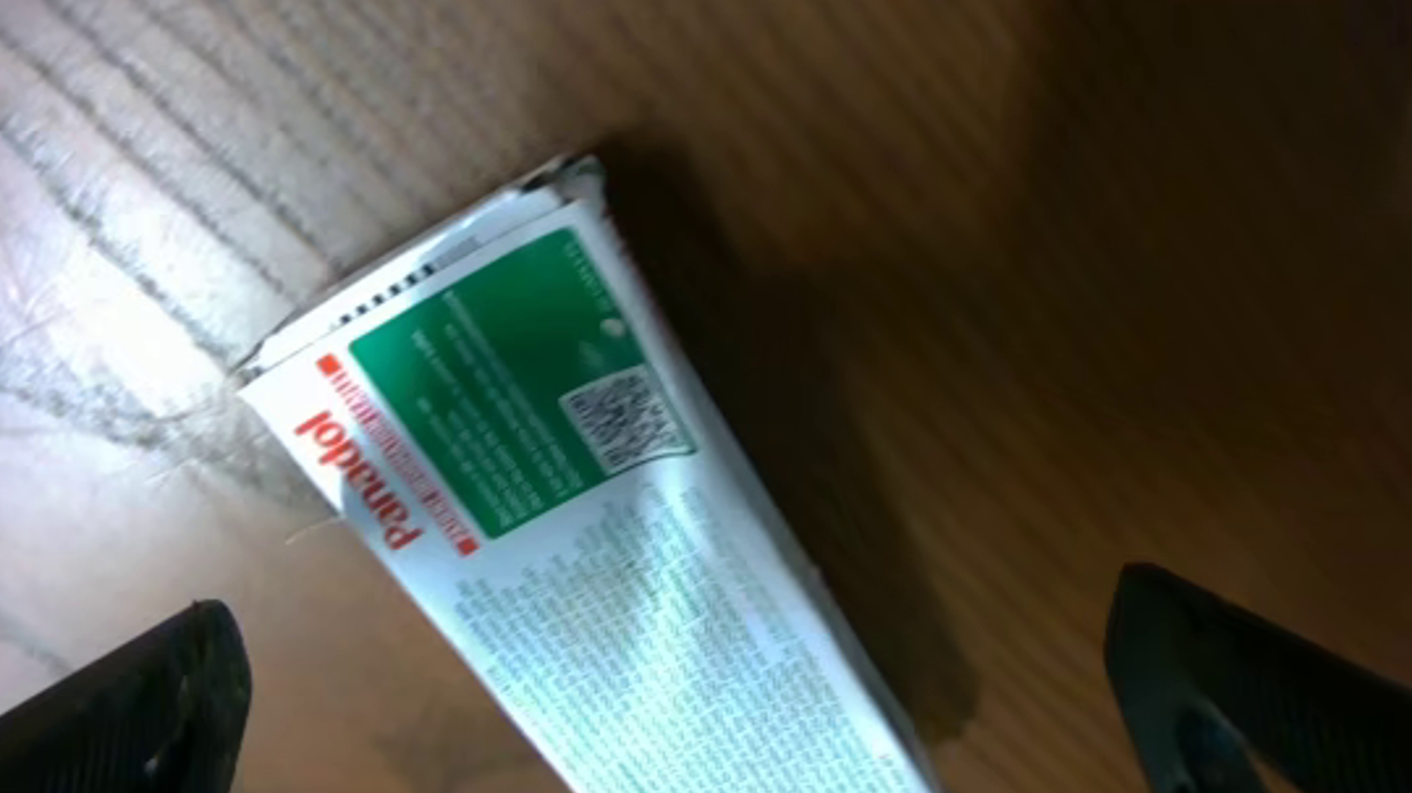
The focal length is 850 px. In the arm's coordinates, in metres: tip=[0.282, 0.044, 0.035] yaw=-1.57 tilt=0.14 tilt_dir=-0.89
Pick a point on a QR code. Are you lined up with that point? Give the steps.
QR code: pixel (619, 406)
Spot straight below the gripper: (635, 539)
Error right in the image ≈ -0.002 m
Error up in the image ≈ 0.021 m
Image right, in the arm's axes = (cos(yaw), sin(yaw)) = (cos(-1.57), sin(-1.57)) = (0.001, -1.000)
Image up, in the arm's axes = (-sin(yaw), cos(yaw)) = (1.000, 0.001)
Move = error right × image right + error up × image up = -0.002 × (0.001, -1.000) + 0.021 × (1.000, 0.001) = (0.021, 0.002) m
Target = tip + move = (0.282, 0.044) + (0.021, 0.002) = (0.303, 0.046) m
Length of the move = √(0.021² + 0.002²) = 0.021 m
Lined up (within 0.02 m)? 0.021 ≥ 0.02, so no
